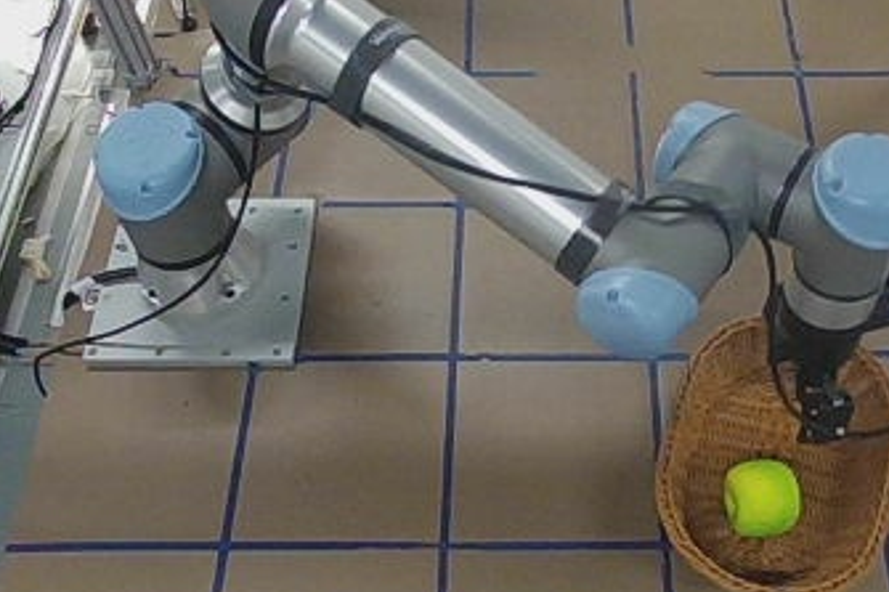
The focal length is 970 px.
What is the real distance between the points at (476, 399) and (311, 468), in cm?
20.5
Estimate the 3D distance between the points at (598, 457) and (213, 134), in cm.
55.6
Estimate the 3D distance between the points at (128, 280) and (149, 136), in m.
0.239
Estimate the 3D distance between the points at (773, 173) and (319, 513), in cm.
63.1
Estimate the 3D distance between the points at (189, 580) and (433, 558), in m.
0.262
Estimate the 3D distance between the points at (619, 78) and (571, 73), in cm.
7.1
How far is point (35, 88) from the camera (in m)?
2.335
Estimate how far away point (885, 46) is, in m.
1.448
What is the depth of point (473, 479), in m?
1.104
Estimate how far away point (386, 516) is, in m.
1.083
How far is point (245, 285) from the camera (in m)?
1.191
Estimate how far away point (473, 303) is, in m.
1.223
